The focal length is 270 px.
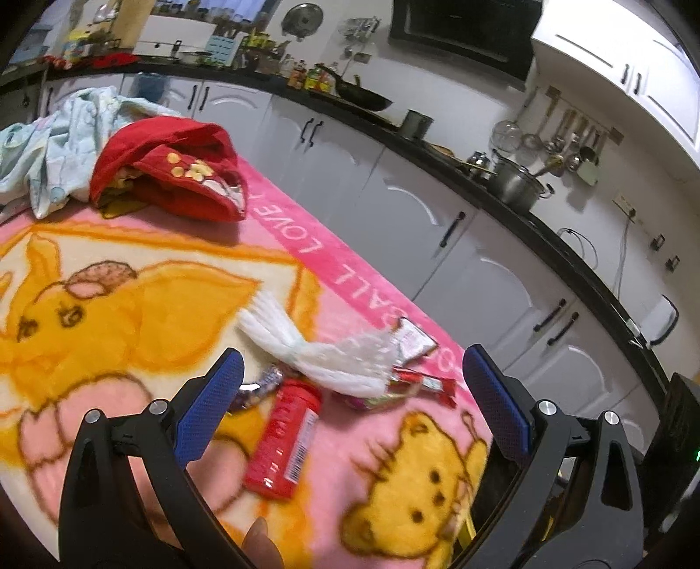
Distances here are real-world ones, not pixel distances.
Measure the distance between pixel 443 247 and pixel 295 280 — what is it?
60.3 cm

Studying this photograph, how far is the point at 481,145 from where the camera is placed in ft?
3.592

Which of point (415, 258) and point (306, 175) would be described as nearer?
point (415, 258)

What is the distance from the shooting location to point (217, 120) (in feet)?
3.529

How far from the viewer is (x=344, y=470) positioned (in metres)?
0.167

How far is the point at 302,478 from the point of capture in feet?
0.493

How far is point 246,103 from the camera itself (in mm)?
1121

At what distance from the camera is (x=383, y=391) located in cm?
17.6

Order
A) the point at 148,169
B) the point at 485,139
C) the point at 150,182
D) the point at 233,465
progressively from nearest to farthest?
the point at 233,465, the point at 148,169, the point at 150,182, the point at 485,139

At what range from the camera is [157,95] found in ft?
2.420

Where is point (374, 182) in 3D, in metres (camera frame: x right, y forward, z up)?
(0.087, 0.915, 0.339)

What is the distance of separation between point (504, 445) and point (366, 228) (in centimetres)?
93.9

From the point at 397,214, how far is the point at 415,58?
116.2 centimetres

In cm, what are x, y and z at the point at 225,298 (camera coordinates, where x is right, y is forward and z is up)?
(-12.2, 24.5, -2.0)

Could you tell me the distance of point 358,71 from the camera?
1.435 m

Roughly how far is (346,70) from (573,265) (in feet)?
5.958

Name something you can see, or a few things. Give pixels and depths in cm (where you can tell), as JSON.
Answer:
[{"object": "red snack wrapper", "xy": [419, 385], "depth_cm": 24.5}, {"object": "small foil wrapper", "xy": [257, 385], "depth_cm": 17.9}, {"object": "pale blue cloth", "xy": [56, 136]}, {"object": "red tube pack", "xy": [282, 437], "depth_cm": 14.7}, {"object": "red garment", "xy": [170, 175], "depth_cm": 23.2}, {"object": "crumpled white plastic wrap", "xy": [323, 354], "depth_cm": 18.0}]
